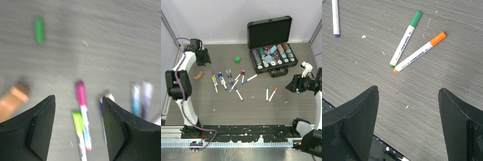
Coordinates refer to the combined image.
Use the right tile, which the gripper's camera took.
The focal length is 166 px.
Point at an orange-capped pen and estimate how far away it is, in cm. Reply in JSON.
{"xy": [419, 52], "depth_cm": 31.4}
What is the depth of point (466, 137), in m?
0.075
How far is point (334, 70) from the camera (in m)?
0.412
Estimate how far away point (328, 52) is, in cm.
41.9
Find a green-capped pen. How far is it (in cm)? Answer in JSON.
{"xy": [403, 44], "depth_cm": 32.9}
